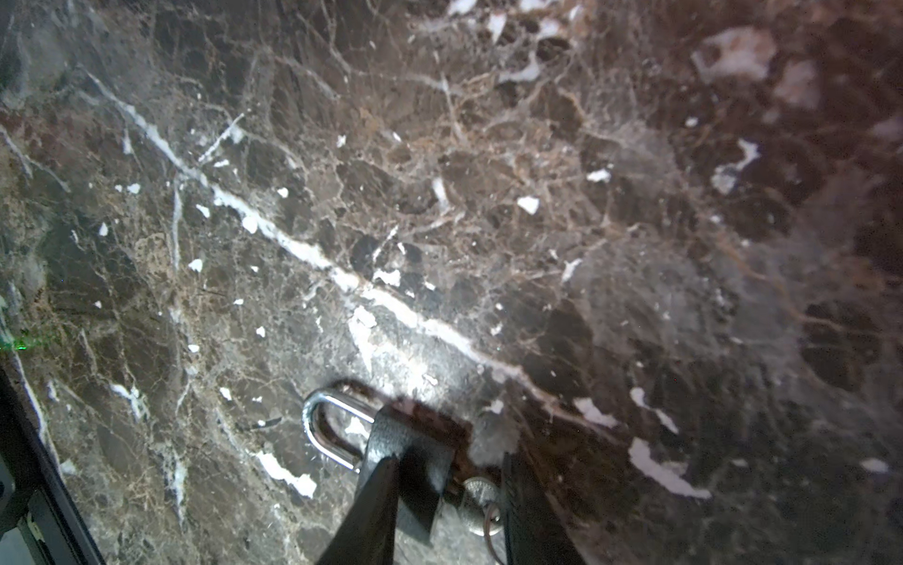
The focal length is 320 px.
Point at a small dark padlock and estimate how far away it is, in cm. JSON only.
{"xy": [402, 438], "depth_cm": 10.2}
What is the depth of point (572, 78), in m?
0.091
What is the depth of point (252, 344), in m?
0.133
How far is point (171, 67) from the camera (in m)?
0.142
